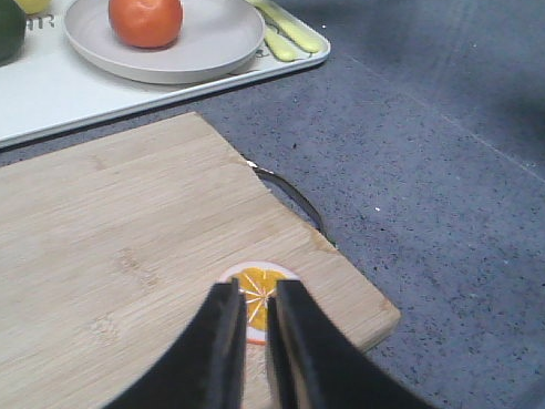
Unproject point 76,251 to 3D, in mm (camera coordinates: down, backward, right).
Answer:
(28, -331, -120)

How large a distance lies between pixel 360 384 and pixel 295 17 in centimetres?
61.9

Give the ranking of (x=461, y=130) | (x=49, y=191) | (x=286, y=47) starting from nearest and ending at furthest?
(x=49, y=191) < (x=461, y=130) < (x=286, y=47)

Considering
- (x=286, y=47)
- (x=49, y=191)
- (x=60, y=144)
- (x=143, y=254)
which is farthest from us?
(x=286, y=47)

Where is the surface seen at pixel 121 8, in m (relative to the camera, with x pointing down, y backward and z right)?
(-0.182, -0.498, -0.140)

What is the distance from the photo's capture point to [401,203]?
0.42 metres

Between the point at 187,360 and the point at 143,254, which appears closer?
the point at 187,360

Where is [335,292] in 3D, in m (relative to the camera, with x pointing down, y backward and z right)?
(0.053, -0.332, 0.038)

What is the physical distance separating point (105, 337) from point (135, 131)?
0.18 metres

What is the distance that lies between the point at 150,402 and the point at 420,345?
0.931 feet

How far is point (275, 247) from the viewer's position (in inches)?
13.85

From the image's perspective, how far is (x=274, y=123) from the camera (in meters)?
0.48

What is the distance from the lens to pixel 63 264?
0.32m

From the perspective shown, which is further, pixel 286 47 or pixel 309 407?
pixel 286 47

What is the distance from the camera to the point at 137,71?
472 millimetres

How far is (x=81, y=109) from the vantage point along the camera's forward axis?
1.494ft

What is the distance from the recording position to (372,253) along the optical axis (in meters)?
0.38

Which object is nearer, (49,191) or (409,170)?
(49,191)

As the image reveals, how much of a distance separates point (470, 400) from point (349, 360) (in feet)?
0.84

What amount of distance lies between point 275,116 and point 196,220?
164mm

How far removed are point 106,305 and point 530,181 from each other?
13.89 inches

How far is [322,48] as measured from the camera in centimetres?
57.3

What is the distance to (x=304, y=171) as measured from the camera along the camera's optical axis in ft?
1.43
